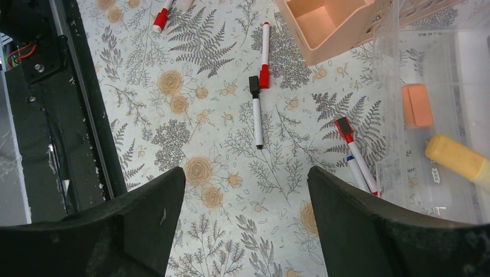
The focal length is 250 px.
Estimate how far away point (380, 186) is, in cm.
30.2
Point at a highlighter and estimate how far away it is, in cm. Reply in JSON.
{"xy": [446, 151], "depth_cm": 20.8}
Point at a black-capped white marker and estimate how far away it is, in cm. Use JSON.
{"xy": [254, 78], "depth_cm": 35.2}
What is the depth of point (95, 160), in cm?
38.0
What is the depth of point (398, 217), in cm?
7.2
